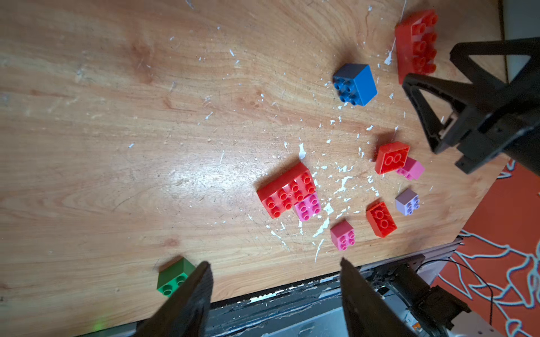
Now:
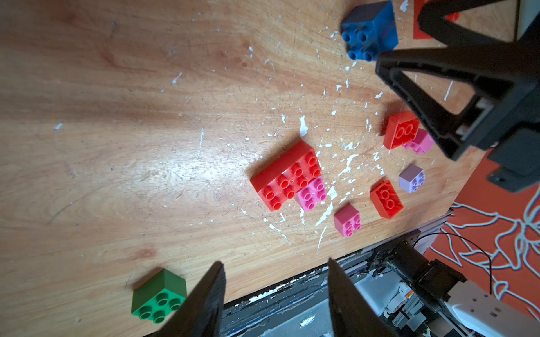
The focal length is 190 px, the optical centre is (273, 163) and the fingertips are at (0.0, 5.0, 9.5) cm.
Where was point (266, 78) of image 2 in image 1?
[272, 115]
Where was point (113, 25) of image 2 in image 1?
[173, 84]
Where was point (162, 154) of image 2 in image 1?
[193, 167]
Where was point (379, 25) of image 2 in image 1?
[359, 82]
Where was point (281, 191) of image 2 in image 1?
[281, 203]
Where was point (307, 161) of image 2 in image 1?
[303, 179]
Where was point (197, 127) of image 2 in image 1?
[220, 149]
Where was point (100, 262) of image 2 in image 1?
[140, 245]
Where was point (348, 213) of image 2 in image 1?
[344, 229]
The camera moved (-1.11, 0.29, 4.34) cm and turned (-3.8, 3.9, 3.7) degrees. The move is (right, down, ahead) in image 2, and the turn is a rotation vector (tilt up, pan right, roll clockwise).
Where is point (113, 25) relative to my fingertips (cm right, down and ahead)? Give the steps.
In image 1: (173, 84)
Lens distortion: small
With the camera's turn undone = (173, 84) rotated by (3.8, -3.9, -3.7) degrees = (147, 73)
Disparity in y = 73 − 25 = 48 px
Pixels from centre = 73 − 163 = -90 px
Depth = (focal length × move down − pixels from centre × move ahead) ÷ disparity = (190 × 0.29 − (-90) × 4.34) ÷ 48 = (55.1 − (-390.6)) ÷ 48 = 445.7 ÷ 48 = 9.3 cm
Right of the camera ≈ -7.9 cm
Down from the camera ≈ -6.3 cm
From the fingertips = (right, down, depth) − fingertips = (-7.9, -6.3, 9.3) − (0.0, 5.0, 9.5) = (-7.9, -11.3, -0.2) cm
Between the fingers? no
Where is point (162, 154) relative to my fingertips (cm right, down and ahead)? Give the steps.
In image 1: (193, 167)
Lens distortion: small
With the camera's turn undone = (193, 167) rotated by (3.8, -3.9, -3.7) degrees = (177, 160)
Disparity in x = 177 − 162 = 15 px
Pixels from centre = 177 − 273 = -96 px
Depth = (focal length × move right − pixels from centre × move ahead) ÷ disparity = (190 × (-1.11) − (-96) × 4.34) ÷ 15 = (-210.9 − (-416.64)) ÷ 15 = 205.74 ÷ 15 = 13.7 cm
Right of the camera = (x − centre x) × depth ÷ focal length = (162 − 273) × 13.7 ÷ 190 = -8.0 cm
Down from the camera = (y − centre y) × depth ÷ focal length = (154 − 163) × 13.7 ÷ 190 = -0.6 cm
From the fingertips = (right, down, depth) − fingertips = (-8.0, -0.6, 13.7) − (0.0, 5.0, 9.5) = (-8.0, -5.6, 4.2) cm
Between the fingers? no
